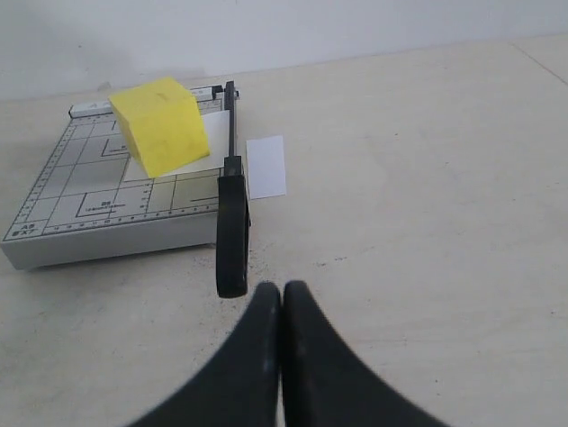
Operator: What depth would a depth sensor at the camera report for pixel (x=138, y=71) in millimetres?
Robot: 634 millimeters.
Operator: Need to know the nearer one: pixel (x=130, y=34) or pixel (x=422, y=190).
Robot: Pixel (x=422, y=190).
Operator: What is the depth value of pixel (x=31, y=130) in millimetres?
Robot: 573 millimeters.
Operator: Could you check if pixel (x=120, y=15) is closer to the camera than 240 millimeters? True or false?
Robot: False.
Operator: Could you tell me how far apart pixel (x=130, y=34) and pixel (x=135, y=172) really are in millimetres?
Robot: 290 millimeters.
